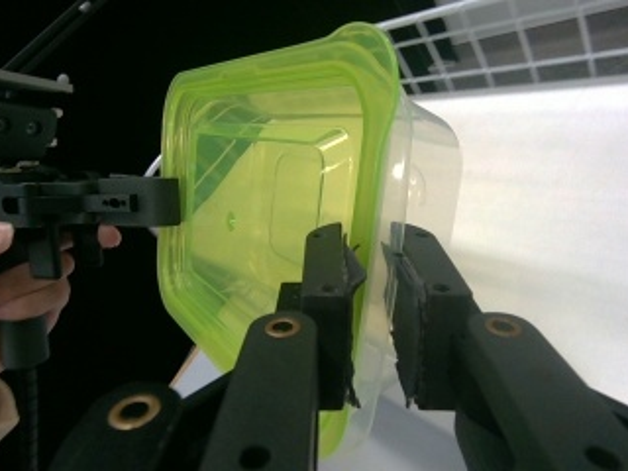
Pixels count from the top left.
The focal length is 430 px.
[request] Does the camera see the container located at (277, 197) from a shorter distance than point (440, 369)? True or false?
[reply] false
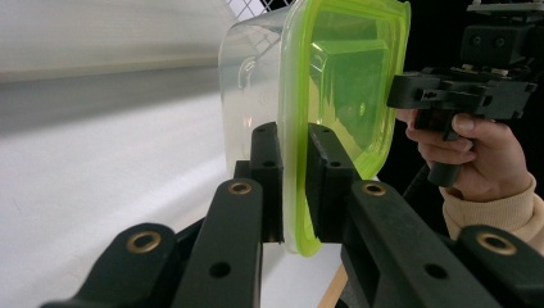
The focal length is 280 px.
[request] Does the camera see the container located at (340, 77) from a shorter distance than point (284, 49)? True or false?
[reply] false
